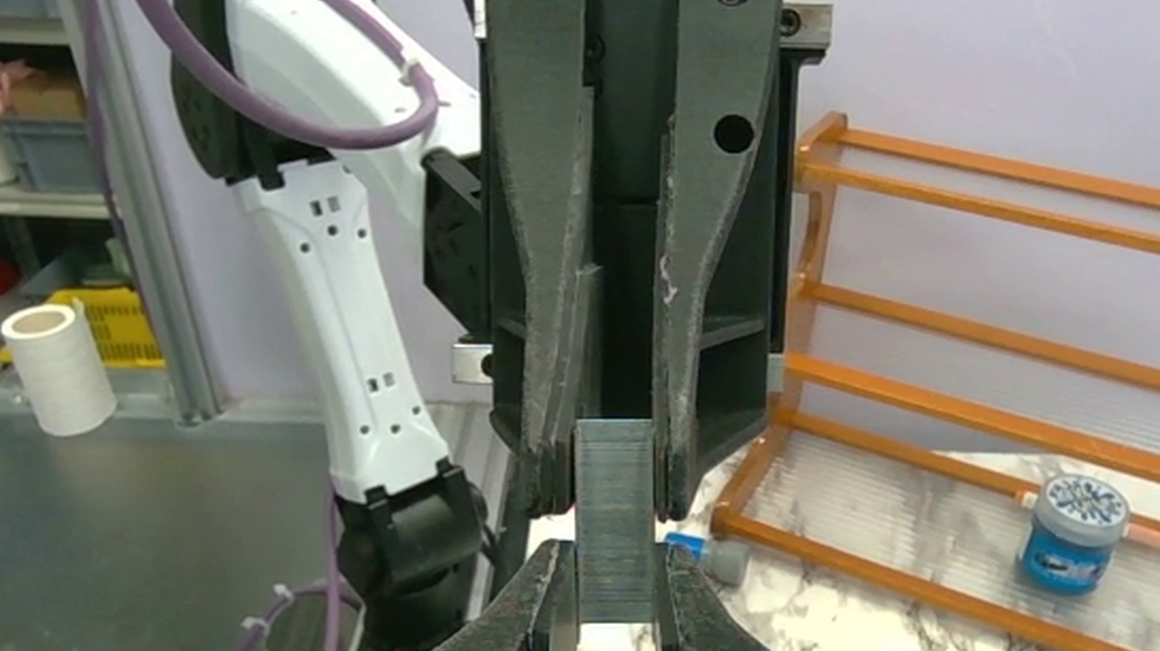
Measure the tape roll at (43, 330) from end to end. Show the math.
True size ≈ 11.6 cm
Edges: (36, 306), (86, 431)
Size in the image = sqrt((86 - 36)^2 + (431 - 306)^2) = 135 px
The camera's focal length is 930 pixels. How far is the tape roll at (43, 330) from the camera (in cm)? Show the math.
Distance from the camera = focal length * true size / size in the image = 930 * 11.6 / 135 = 79.9 cm
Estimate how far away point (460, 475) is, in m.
0.59
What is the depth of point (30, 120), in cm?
208.1
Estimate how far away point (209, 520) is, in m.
0.75
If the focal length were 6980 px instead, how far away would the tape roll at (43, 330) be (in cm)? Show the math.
Distance from the camera = focal length * true size / size in the image = 6980 * 11.6 / 135 = 599.8 cm
